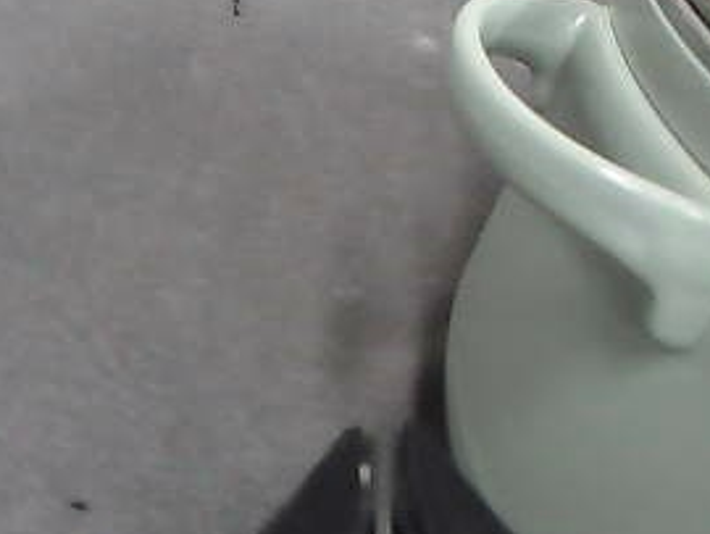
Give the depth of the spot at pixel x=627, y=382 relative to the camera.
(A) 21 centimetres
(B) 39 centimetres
A
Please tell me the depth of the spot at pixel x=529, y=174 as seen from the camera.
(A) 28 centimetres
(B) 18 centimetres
B
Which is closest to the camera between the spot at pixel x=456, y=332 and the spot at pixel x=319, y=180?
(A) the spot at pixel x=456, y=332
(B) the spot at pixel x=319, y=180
A
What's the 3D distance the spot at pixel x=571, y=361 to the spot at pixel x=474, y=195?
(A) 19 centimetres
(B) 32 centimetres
A
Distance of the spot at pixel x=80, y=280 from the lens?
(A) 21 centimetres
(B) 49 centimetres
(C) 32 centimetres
C
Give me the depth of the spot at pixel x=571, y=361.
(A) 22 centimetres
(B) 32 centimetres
A
